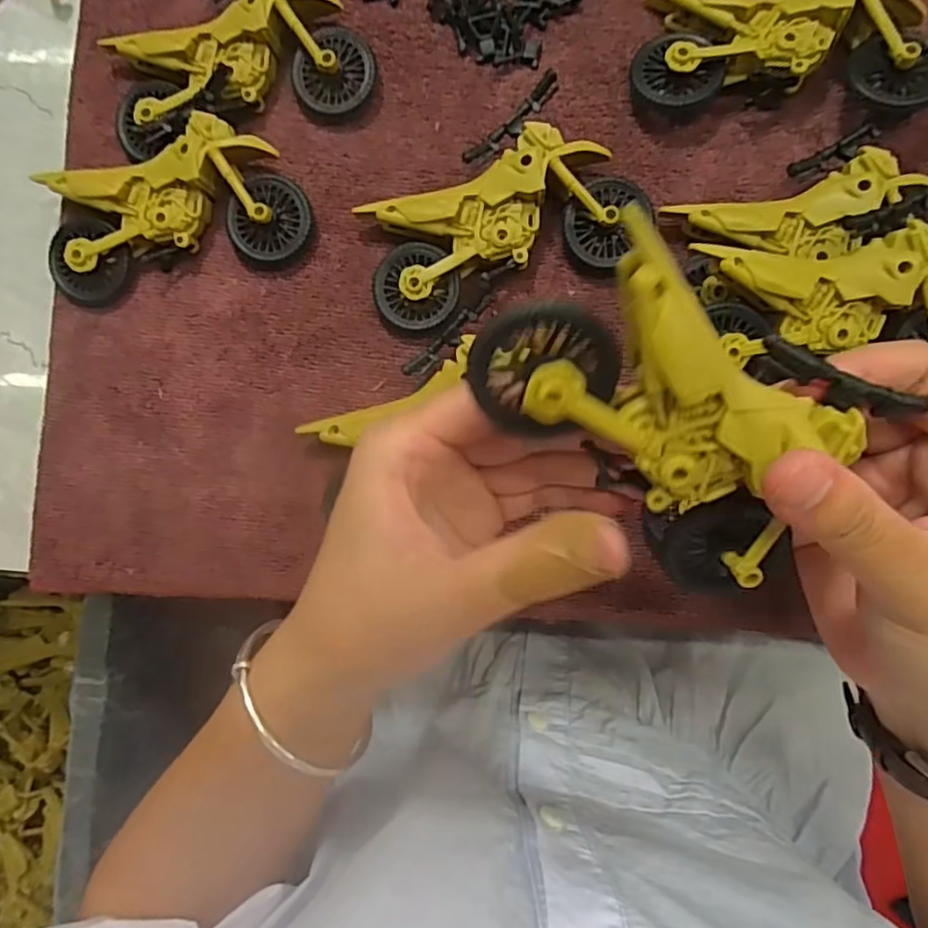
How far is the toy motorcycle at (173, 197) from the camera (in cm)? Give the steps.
Edges: (49, 271), (310, 205)
Physical size ≈ 11.7 cm
Apparent size = √((310 - 49)² + (271 - 205)²) = 269 px
Focal length ≈ 630 px
Distance = focal length × physical size / apparent size = 630 × 11.7 / 269 = 27.4 cm
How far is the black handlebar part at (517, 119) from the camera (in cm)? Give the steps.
Edges: (466, 164), (557, 73)
Physical size ≈ 5.3 cm
Apparent size = √((557 - 466)² + (164 - 73)²) = 129 px
Distance = focal length × physical size / apparent size = 630 × 5.3 / 129 = 25.9 cm
